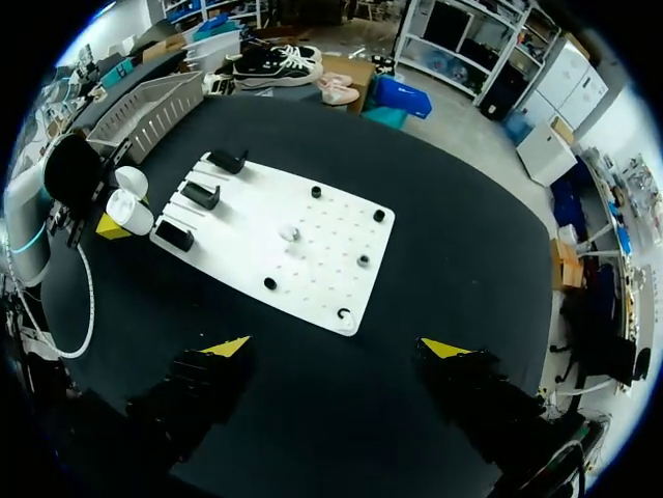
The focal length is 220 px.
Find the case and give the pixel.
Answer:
(130, 213)

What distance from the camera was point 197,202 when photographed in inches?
8.91

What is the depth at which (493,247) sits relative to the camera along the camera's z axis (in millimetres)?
275

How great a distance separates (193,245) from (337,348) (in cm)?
20.6

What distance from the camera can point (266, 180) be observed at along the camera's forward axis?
0.260 m

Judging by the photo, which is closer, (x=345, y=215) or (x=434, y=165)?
(x=345, y=215)

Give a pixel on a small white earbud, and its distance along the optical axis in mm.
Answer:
[291,234], 216 mm

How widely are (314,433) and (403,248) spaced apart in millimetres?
240

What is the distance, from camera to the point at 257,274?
22.3cm

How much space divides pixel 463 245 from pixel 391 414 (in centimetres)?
23.8

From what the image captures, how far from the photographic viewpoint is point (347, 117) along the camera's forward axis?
1.076 feet

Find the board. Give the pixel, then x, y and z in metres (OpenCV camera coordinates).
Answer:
[322,260], at (-0.014, 0.000, 0.234)

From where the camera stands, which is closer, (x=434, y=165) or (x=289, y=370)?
(x=289, y=370)

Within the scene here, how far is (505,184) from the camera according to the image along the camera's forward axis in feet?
4.649

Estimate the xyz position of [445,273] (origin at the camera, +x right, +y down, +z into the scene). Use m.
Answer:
(0.139, 0.016, 0.252)

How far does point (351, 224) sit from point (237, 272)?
140 mm

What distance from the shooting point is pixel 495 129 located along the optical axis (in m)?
1.743

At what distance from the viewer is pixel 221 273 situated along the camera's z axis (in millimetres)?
219

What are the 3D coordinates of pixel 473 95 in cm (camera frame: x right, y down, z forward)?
(176.8, -211.2, 177.6)

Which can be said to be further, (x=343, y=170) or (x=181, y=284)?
(x=343, y=170)
